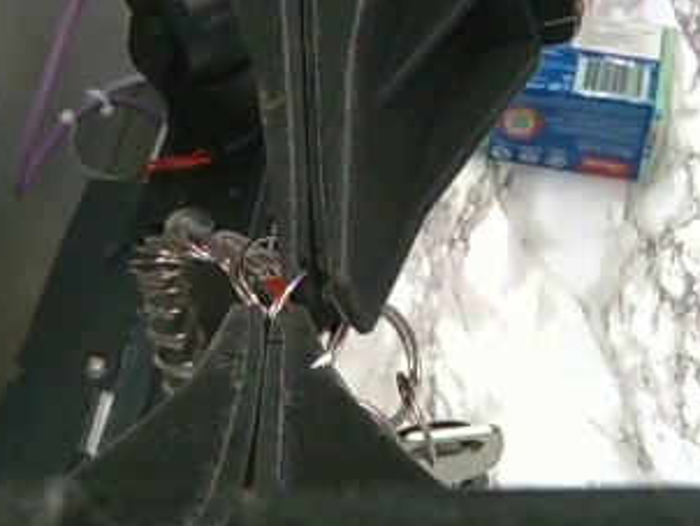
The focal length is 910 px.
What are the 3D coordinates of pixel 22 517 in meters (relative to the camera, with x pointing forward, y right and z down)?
(0.034, -0.012, 0.010)

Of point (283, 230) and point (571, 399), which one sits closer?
point (283, 230)

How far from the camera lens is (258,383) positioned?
0.108 m

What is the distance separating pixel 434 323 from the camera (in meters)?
0.503

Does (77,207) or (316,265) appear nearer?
(316,265)

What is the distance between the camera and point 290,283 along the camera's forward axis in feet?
0.485

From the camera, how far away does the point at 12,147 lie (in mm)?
604

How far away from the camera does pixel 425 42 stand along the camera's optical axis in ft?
0.519

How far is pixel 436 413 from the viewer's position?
472 millimetres

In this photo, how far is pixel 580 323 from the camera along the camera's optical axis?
1.630 ft

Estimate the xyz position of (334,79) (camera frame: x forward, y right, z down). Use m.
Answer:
(0.145, -0.003, -0.029)

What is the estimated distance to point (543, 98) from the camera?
51.6 centimetres

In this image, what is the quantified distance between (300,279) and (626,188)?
1.447 feet

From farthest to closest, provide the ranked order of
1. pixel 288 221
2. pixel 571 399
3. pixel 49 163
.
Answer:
pixel 49 163, pixel 571 399, pixel 288 221

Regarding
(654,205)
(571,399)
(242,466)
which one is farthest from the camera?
(654,205)

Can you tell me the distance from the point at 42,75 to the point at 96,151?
0.311ft

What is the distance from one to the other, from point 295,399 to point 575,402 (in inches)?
15.41

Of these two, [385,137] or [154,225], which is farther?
[154,225]

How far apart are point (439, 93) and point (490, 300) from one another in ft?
1.134

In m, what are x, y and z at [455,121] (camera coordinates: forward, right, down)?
(0.174, 0.020, -0.027)

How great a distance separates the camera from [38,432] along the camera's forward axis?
47.7 cm

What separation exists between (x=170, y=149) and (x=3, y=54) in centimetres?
18.4

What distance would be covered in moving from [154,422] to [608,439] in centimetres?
39.6
